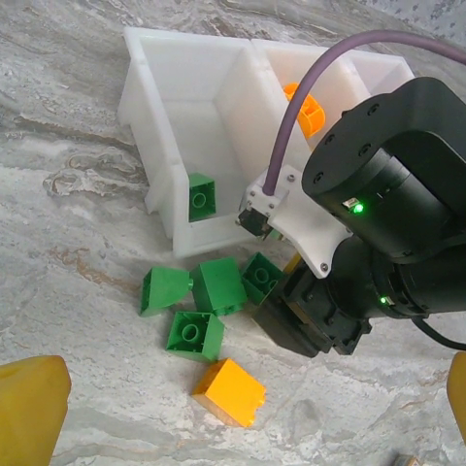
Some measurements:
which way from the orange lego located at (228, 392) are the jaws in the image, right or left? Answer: right
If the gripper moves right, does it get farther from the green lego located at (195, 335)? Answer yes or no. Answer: yes
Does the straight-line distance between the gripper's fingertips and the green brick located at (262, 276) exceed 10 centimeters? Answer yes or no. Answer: yes
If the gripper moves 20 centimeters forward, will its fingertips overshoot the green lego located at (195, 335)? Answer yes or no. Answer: yes
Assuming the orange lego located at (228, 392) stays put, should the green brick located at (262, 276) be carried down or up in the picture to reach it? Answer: down
